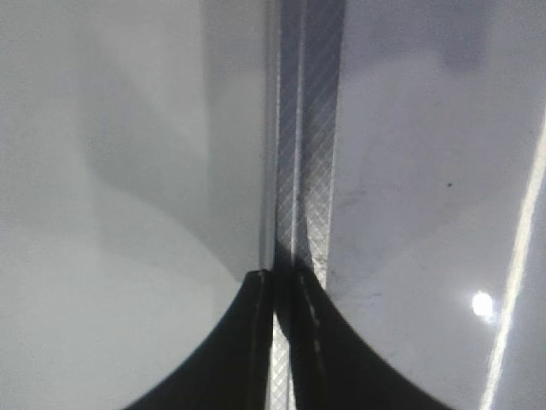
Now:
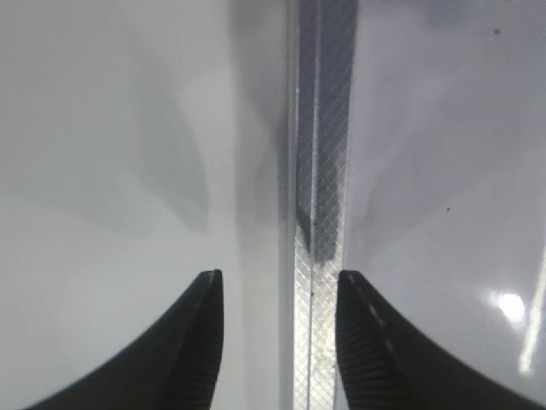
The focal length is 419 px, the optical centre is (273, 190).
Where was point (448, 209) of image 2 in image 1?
[449, 185]
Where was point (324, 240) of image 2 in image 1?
[309, 217]
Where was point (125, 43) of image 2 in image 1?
out of view
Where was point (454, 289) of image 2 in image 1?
[451, 278]
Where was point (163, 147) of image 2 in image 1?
[117, 99]
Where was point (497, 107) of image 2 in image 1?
[509, 66]
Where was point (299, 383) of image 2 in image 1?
[275, 385]
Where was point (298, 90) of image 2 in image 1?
[282, 36]
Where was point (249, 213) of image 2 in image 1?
[221, 185]
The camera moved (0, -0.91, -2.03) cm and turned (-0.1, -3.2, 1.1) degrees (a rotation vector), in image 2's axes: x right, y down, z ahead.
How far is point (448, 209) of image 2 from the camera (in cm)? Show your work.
In image 1: (449, 185)
Lens distortion: small
Corrected for the turn = (449, 185) rotated by (0.1, 3.2, -1.1) degrees = (477, 180)
Parallax in x = 477 - 448 = 29 px
Pixels from centre = 477 - 273 = 204 px
Depth = (focal length * move right - pixels from centre * move ahead) / parallax = (419 * 0 - 204 * (-2.03)) / 29 = (0 - (-414.12)) / 29 = 414.12 / 29 = 14.3 cm
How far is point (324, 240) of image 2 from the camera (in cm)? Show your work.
In image 1: (309, 217)
Lens distortion: small
Corrected for the turn = (309, 217) rotated by (0.1, 3.2, -1.1) degrees = (333, 216)
Parallax in y = 216 - 240 = -24 px
Pixels from centre = 216 - 190 = 26 px
Depth = (focal length * move down - pixels from centre * move ahead) / parallax = (419 * (-0.91) - 26 * (-2.03)) / (-24) = (-381.29 - (-52.78)) / (-24) = -328.51 / (-24) = 13.7 cm
